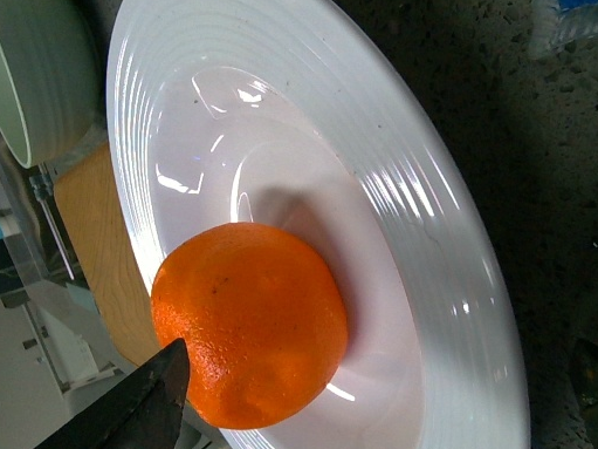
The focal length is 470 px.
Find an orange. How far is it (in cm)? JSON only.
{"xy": [252, 298], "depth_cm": 14.3}
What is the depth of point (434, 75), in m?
0.118
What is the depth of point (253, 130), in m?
0.168
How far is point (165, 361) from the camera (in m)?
0.090
